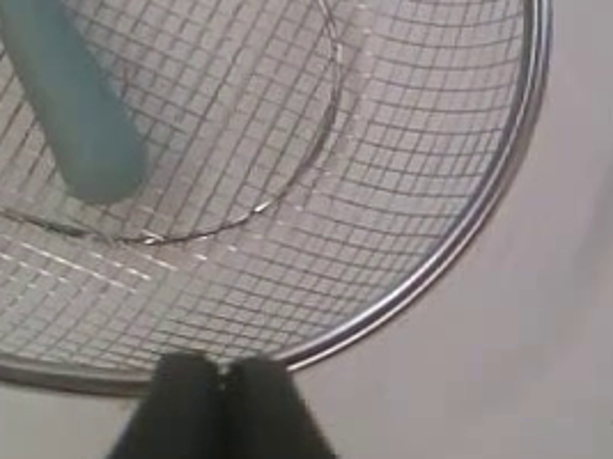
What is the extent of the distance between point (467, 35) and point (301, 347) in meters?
0.128

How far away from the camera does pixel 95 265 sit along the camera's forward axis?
0.324 metres

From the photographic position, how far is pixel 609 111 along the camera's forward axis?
0.335 metres

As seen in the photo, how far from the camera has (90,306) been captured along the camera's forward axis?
321 millimetres

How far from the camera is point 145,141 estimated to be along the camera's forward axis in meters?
0.332

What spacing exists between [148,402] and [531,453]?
232 mm

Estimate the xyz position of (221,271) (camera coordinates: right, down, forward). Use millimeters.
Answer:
(-24, 12, 324)

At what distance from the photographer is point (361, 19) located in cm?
33.8

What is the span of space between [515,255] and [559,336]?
2.5cm

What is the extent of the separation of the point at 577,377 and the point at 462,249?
8.2 cm

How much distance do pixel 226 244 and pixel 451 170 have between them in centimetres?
6.8

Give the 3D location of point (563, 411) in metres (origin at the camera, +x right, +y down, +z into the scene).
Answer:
(0.070, 0.049, 0.321)

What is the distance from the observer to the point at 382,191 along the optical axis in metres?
0.330

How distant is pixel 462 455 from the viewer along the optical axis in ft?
1.045

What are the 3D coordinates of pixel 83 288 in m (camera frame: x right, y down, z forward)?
(-0.064, 0.017, 0.322)

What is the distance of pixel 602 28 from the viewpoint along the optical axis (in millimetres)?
339

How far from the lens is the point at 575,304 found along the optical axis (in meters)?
0.326
